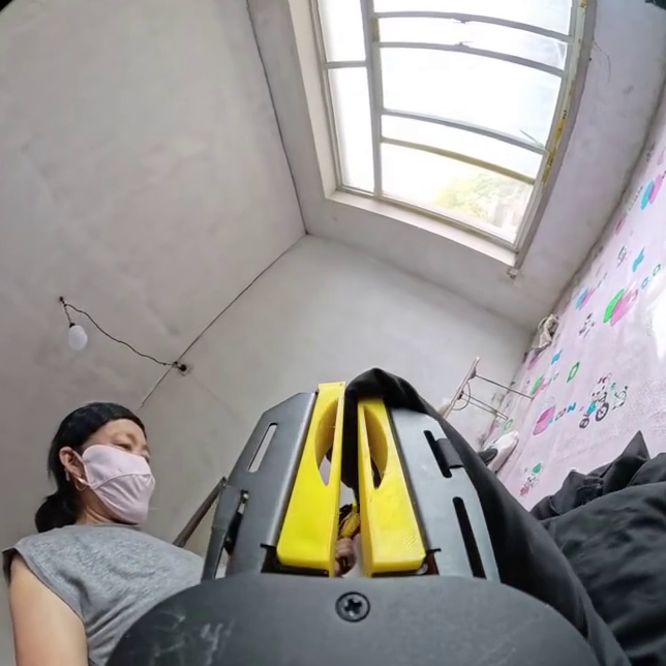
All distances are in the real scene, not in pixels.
Q1. For the log: distance between the spot at x=368, y=327 and the spot at x=224, y=195?
A1. 9.1 feet

Q2. Pick the farther one: the spot at x=514, y=187 or the spot at x=293, y=236.
A2. the spot at x=293, y=236

Q3. What's the depth of the spot at x=224, y=195 in this frame?
A3. 12.1 feet

Q4. distance from camera to the spot at x=368, y=327?
A4. 14.1 feet

